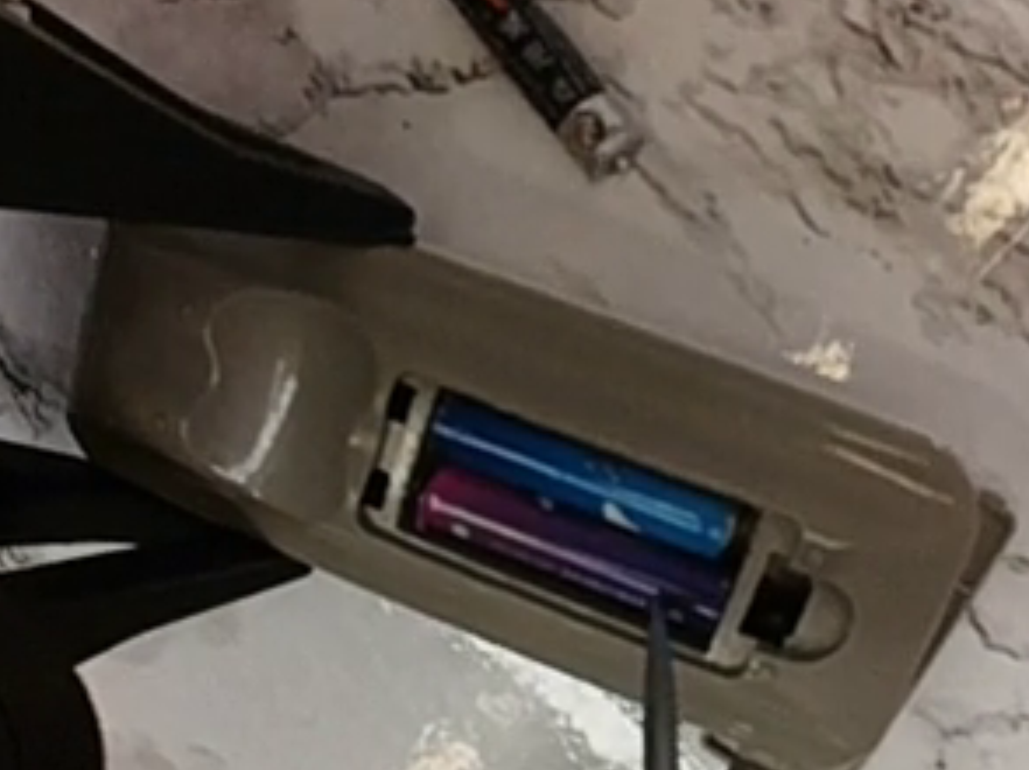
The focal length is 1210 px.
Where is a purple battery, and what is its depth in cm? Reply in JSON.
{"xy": [463, 509], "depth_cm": 16.0}
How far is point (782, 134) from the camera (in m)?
0.170
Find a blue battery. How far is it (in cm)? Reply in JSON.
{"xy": [481, 439], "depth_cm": 15.7}
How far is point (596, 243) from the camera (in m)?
0.178
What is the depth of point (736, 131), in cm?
17.1
